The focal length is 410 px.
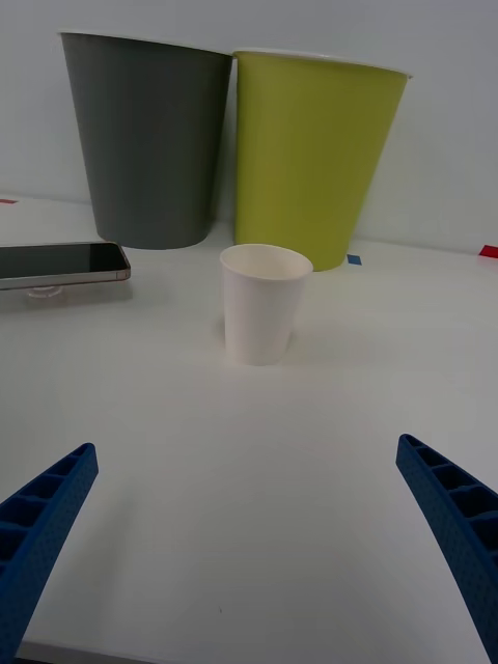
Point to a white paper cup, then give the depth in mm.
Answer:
(264, 300), 293 mm

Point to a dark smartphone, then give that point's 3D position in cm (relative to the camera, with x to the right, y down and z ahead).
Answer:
[57,265], at (-17.4, -6.2, 37.2)

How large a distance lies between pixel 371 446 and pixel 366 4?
537mm

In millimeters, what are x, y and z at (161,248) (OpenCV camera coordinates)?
(-114, -112, 539)

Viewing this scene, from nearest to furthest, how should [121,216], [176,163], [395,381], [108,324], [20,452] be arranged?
[20,452] → [395,381] → [108,324] → [176,163] → [121,216]

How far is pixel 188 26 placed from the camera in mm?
528

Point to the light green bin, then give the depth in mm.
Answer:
(311,157), 441 mm

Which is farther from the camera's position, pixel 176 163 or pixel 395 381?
pixel 176 163

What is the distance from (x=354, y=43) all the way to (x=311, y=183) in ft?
0.738

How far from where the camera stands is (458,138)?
0.573 metres

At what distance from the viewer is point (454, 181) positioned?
60.6 centimetres

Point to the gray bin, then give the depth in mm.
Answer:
[150,146], 460 mm

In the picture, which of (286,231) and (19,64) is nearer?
(286,231)

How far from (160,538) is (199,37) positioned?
0.595m

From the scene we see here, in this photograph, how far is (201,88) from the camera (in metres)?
0.445

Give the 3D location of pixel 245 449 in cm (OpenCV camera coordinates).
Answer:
(-0.1, 7.4, 25.9)

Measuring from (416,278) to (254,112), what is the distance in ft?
0.970

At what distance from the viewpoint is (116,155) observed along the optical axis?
1.534ft

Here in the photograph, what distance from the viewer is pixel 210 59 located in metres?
0.431

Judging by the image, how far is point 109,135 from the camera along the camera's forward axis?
45.7cm

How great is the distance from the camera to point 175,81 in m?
0.425
